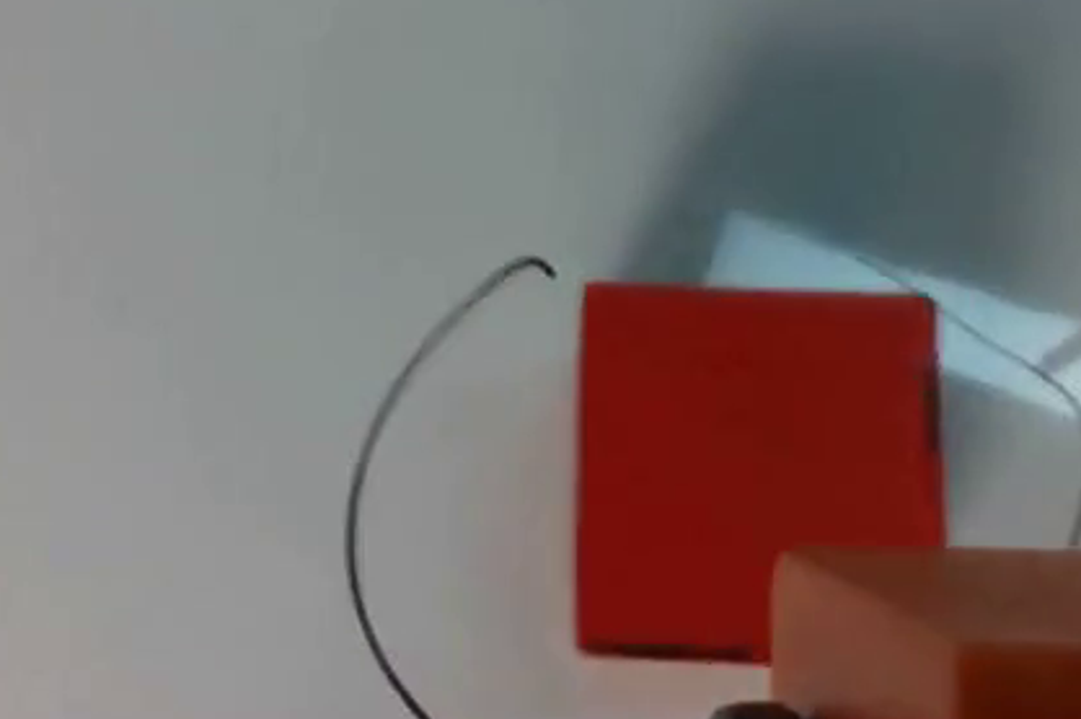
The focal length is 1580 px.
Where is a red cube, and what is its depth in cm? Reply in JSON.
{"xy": [756, 464], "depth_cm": 21.1}
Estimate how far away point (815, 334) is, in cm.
21.4
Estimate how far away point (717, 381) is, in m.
0.213
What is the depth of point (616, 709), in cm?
26.2
